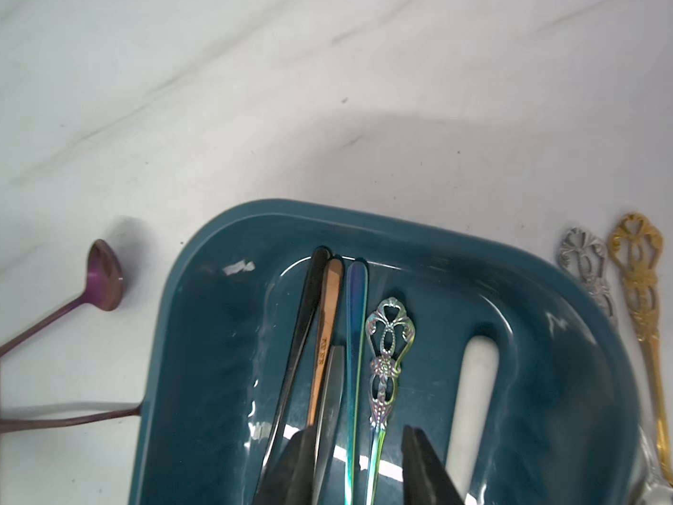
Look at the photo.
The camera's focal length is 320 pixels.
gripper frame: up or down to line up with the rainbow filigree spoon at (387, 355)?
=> down
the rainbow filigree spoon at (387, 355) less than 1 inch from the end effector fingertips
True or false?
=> false
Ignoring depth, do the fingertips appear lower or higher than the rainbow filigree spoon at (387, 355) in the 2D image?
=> lower
